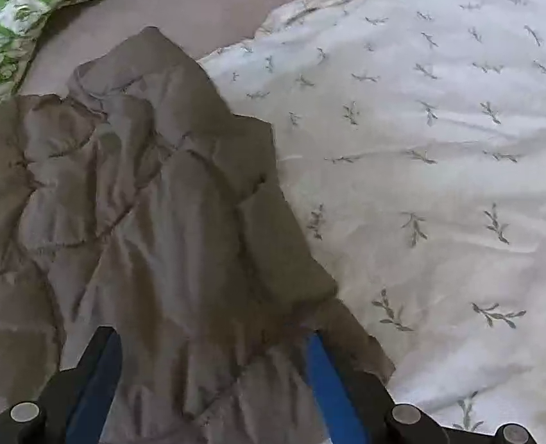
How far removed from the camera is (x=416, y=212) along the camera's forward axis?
0.210m

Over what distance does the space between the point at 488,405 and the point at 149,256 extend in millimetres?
154

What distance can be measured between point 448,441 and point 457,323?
11.1 cm

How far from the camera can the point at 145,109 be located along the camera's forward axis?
0.685ft

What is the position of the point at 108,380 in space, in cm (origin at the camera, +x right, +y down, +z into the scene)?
(-4.2, 4.2, 9.2)

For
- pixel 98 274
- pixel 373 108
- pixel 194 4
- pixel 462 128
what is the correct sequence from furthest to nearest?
pixel 194 4 > pixel 373 108 > pixel 462 128 > pixel 98 274

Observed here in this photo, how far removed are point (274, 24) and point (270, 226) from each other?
0.377 meters

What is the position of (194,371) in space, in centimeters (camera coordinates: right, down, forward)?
(-2.6, 5.1, 12.6)

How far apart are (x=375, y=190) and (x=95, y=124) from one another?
0.180 metres

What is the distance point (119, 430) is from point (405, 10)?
1.382 feet

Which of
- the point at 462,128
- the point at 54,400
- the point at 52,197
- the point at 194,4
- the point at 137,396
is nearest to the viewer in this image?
the point at 54,400

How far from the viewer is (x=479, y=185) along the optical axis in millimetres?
205

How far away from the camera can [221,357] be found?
127 millimetres

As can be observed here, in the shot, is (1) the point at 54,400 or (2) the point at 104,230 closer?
(1) the point at 54,400

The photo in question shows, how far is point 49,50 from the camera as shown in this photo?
393 millimetres

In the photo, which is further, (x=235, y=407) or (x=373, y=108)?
(x=373, y=108)

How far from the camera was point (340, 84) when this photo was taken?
0.310m

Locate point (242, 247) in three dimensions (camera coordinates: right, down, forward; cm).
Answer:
(-1.1, 0.9, 14.4)

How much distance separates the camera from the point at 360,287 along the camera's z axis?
198 millimetres

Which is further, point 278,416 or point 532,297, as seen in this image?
point 532,297

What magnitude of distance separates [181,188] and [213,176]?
14 mm

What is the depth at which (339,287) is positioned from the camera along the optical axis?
0.203 m

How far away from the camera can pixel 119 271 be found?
0.146 metres
